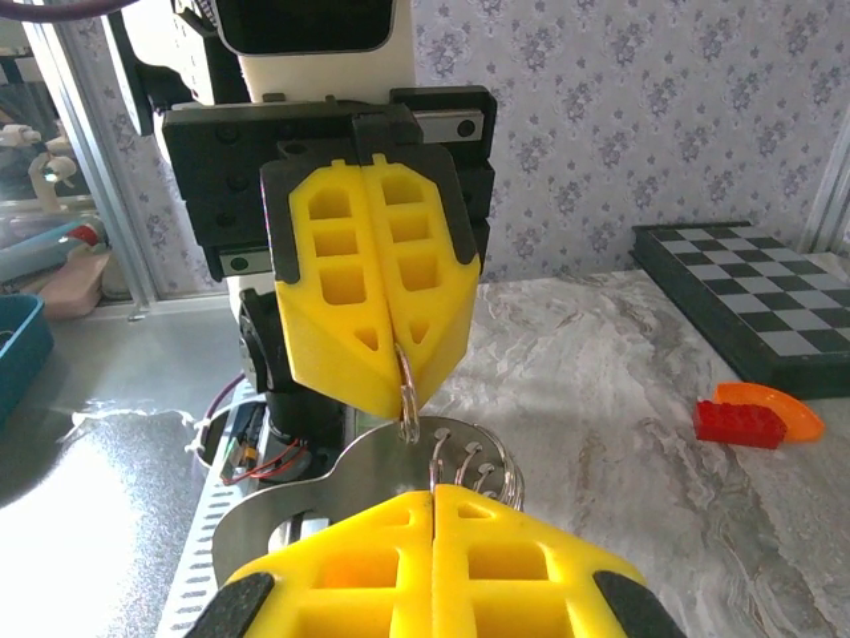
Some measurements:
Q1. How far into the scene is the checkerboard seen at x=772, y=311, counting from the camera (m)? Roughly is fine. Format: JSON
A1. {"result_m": 0.56}

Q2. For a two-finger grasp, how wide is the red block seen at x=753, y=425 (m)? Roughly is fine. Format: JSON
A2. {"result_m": 0.03}

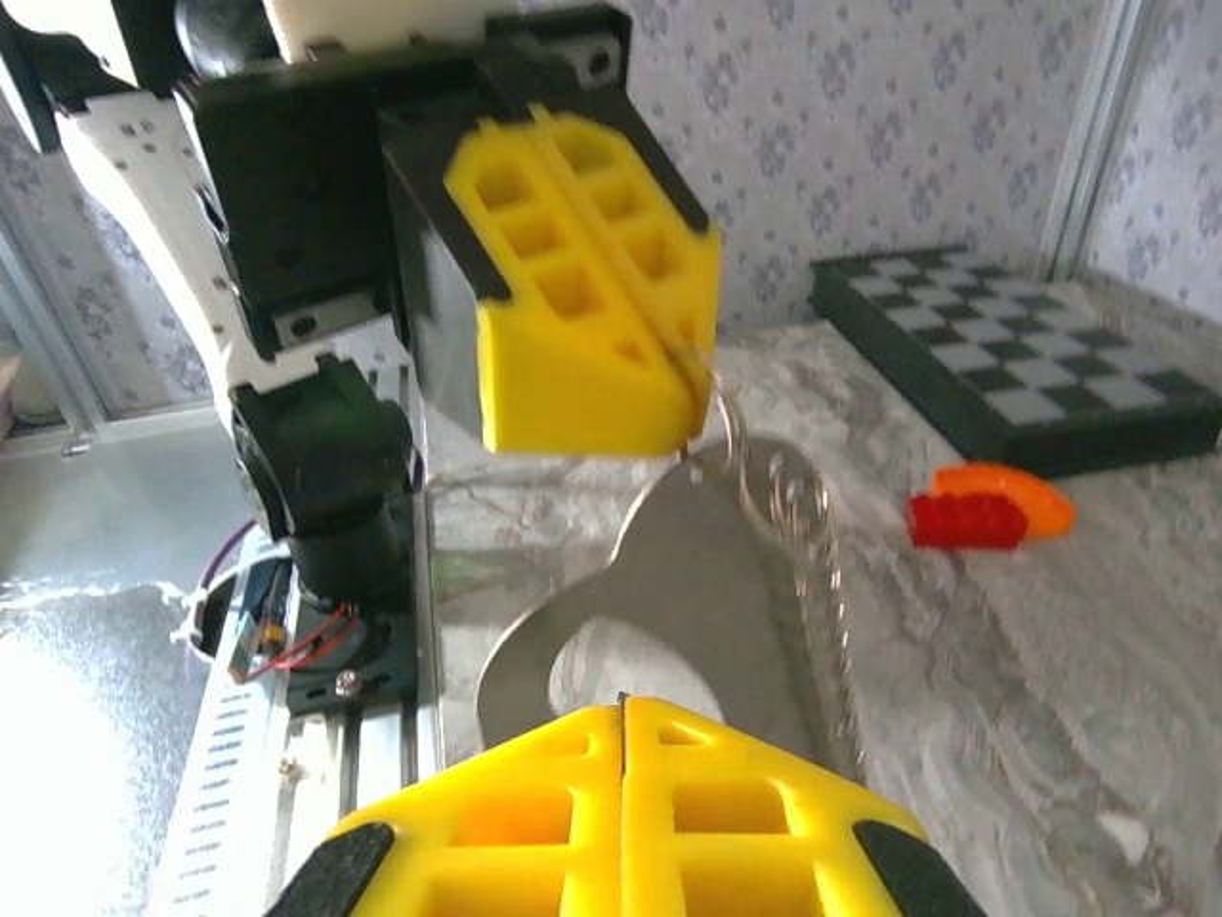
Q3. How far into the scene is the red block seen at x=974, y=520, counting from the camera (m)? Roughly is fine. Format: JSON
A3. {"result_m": 0.47}

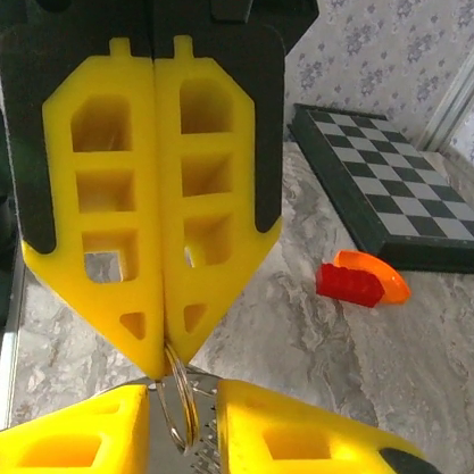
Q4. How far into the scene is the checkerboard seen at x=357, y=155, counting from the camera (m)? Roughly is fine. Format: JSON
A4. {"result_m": 0.66}

